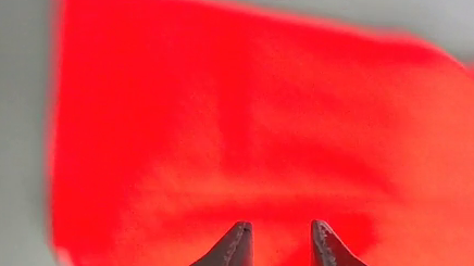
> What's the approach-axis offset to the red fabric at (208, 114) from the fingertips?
3.3 in
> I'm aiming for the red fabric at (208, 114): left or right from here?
Left
